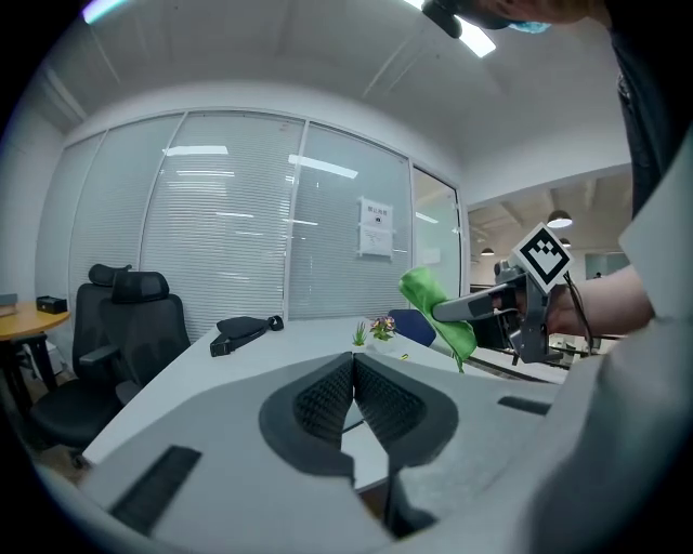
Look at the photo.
The estimated depth of the surface at x=282, y=353 from the camera is 57.6 cm.
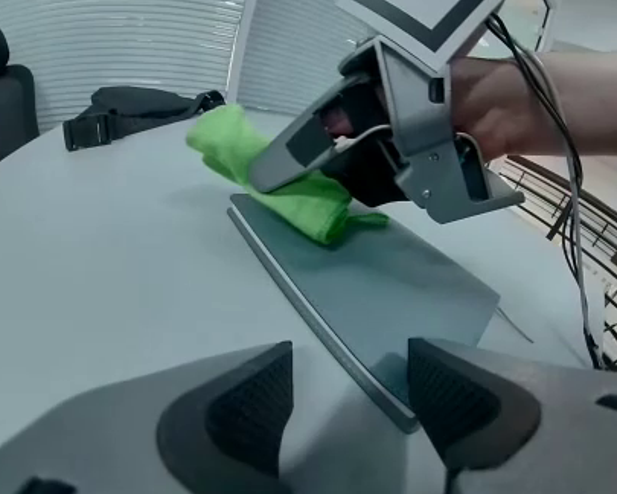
The estimated depth of the surface at x=447, y=372 from the camera is 7.8 cm.
